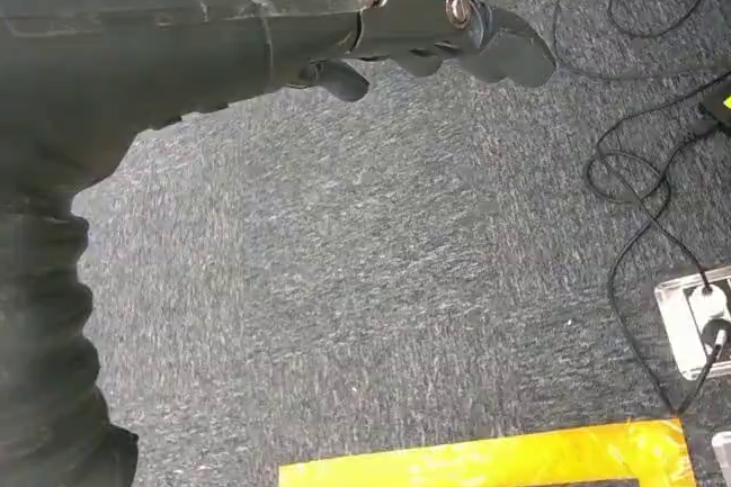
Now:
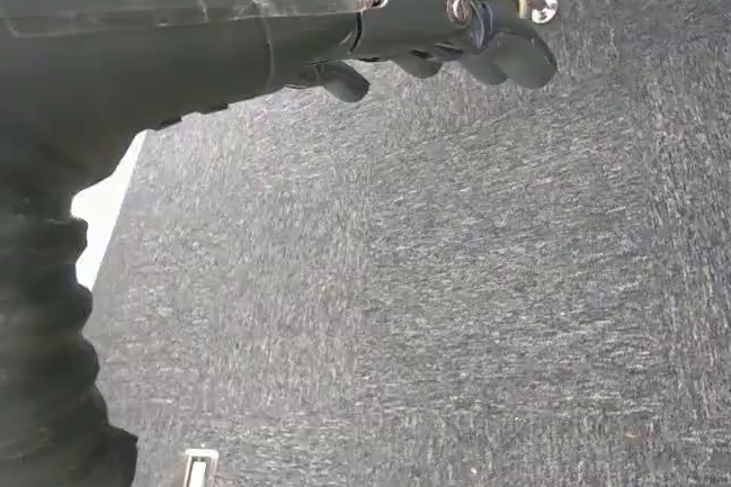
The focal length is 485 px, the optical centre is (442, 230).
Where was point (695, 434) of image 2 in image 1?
[513, 316]
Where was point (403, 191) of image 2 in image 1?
[270, 167]
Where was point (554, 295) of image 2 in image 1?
[404, 233]
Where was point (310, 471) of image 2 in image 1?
[210, 432]
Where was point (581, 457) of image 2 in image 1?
[436, 354]
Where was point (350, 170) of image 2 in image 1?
[218, 155]
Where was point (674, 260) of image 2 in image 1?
[490, 189]
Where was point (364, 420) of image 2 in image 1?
[256, 373]
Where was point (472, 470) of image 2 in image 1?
[353, 389]
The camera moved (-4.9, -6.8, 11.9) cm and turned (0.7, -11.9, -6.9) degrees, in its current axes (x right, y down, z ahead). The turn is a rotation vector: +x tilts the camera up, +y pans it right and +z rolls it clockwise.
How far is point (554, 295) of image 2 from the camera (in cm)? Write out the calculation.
Match in image 1: (404, 233)
Lens distortion: small
With the camera's turn undone = (404, 233) rotated by (-0.7, 11.9, 6.9) degrees = (504, 240)
Disparity in y = 240 - 295 = -55 px
Pixels from centre = 240 - 230 = 10 px
Depth = (focal length * move down - pixels from centre * move ahead) / disparity = (485 * (-6.8) - 10 * 11.9) / (-55) = (-3298 - 119) / (-55) = -3417 / (-55) = 62.1 cm
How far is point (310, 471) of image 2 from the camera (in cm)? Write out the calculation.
Match in image 1: (210, 432)
Lens distortion: small
With the camera's turn undone = (210, 432) rotated by (-0.7, 11.9, 6.9) degrees = (303, 402)
Disparity in y = 402 - 471 = -69 px
Pixels from centre = 402 - 230 = 172 px
Depth = (focal length * move down - pixels from centre * move ahead) / disparity = (485 * (-6.8) - 172 * 11.9) / (-69) = (-3298 - 2046.8) / (-69) = -5344.8 / (-69) = 77.5 cm
